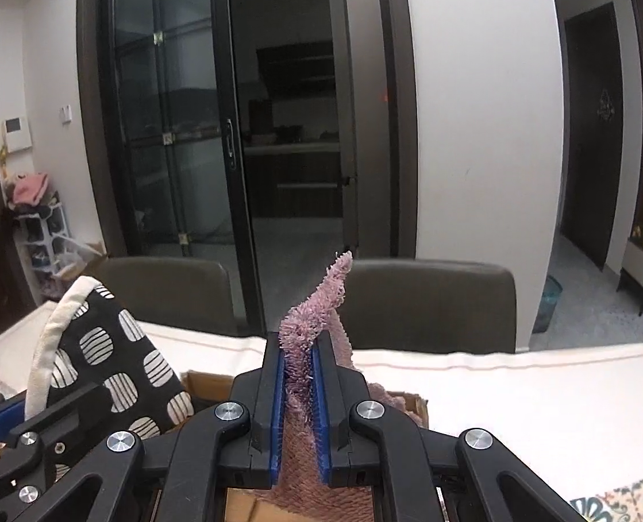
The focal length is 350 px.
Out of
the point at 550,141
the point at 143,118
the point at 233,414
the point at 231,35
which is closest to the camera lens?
the point at 233,414

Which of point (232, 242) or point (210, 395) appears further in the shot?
point (232, 242)

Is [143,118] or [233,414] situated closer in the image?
[233,414]

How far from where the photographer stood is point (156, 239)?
174.8cm

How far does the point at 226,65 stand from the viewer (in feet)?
4.177

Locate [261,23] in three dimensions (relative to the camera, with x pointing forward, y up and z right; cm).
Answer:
(287.0, 231.9, -55.4)

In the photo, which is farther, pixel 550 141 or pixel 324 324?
pixel 550 141

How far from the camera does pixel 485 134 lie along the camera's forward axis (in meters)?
1.130

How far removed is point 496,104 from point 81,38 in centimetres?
190.7

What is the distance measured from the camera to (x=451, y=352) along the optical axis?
612 millimetres

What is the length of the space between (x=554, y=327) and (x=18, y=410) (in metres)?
2.176

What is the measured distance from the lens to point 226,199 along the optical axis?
1.572 metres

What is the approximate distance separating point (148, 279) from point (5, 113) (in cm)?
175.5

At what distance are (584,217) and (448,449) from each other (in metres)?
3.417

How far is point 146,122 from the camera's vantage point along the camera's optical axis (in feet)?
4.818

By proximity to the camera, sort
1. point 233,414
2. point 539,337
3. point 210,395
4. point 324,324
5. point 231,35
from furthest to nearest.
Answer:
point 539,337 > point 231,35 > point 210,395 > point 324,324 > point 233,414

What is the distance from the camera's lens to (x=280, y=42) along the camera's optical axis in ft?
9.644

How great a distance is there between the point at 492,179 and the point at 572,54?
8.599ft

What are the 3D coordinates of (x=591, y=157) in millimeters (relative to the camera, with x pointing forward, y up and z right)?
(2329, 862, 2377)

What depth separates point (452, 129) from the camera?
45.31 inches

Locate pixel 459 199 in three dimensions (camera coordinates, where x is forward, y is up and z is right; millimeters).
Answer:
(1251, 226, 521)

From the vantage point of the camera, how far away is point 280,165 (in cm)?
333.3

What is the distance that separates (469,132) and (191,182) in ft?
4.035
